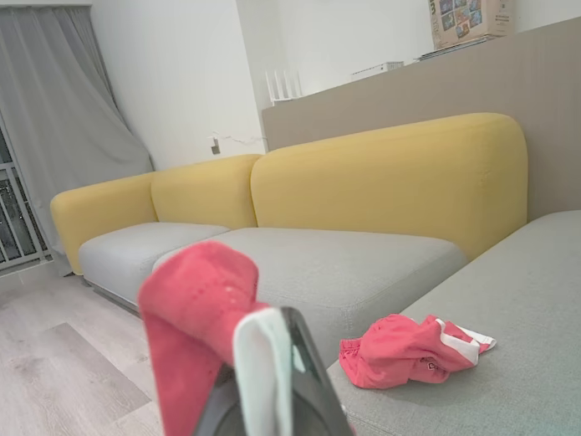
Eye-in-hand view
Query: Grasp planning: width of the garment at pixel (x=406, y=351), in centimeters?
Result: 8.3 cm
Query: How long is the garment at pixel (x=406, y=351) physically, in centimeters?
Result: 22.9 cm
